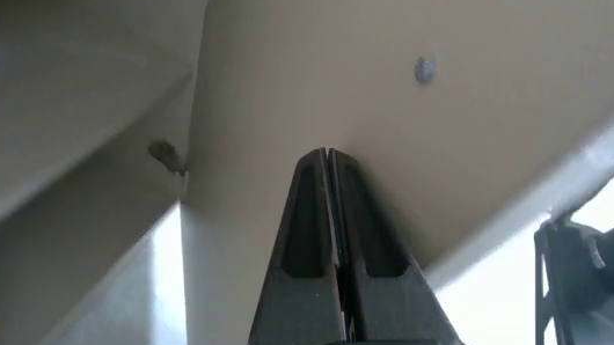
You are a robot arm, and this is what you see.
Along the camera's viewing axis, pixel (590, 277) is 41 cm out.
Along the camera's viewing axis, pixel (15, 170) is 32 cm out.
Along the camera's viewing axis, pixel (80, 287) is 51 cm out.
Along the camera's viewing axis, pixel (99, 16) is 48 cm out.
